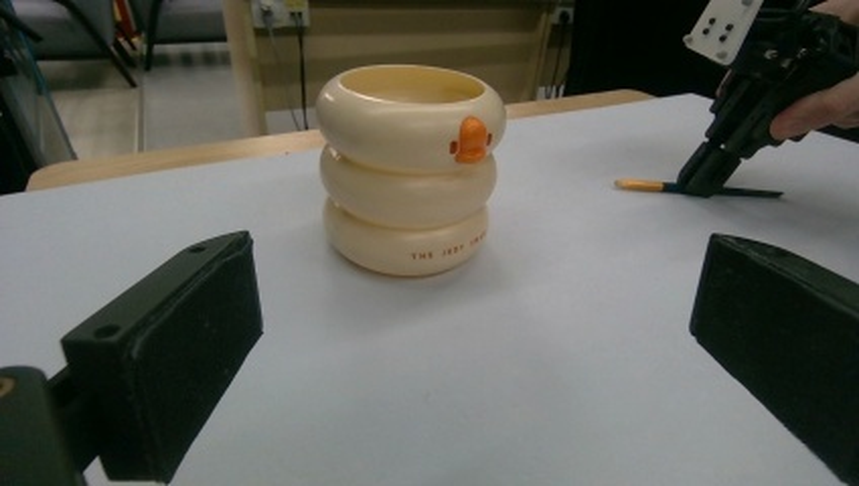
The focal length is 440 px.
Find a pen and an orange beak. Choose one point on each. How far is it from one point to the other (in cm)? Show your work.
Pen: pixel (641, 183), depth: about 37.5 cm
Orange beak: pixel (471, 138), depth: about 20.8 cm
Offset in the image plane: about 16.1 cm
Depth offset = 37.5 - 20.8 = 16.7 cm
Straight-line distance = sqrt(offset in the image plane^2 + depth offset^2) = sqrt(16.1^2 + 16.7^2) = 23.2 cm
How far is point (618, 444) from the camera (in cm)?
18.2
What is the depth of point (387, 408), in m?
0.189
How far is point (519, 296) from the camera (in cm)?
25.5
